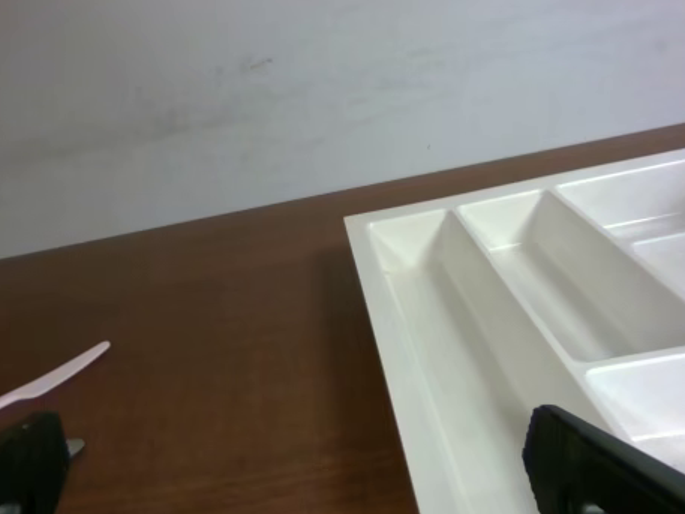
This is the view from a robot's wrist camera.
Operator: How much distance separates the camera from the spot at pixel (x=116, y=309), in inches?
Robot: roughly 18.2 in
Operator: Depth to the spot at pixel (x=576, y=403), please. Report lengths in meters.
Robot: roughly 0.244 m
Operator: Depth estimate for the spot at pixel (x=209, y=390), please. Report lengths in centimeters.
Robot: roughly 34.7 cm
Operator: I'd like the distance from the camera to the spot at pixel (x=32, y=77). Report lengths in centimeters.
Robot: roughly 52.2 cm
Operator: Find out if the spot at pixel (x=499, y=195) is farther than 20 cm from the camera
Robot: yes
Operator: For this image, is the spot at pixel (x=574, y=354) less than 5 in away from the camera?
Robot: no
